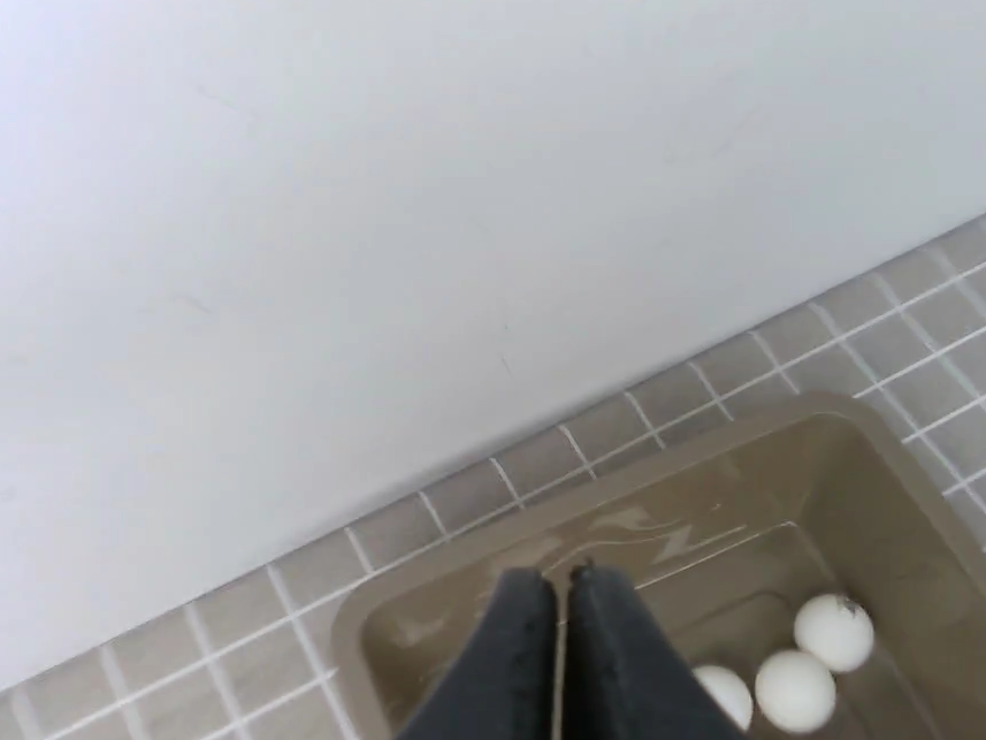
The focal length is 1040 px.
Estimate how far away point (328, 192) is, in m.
0.37
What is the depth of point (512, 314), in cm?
50.9
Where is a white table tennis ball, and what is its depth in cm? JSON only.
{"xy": [795, 683], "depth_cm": 51.5}
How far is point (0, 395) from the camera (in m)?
0.38
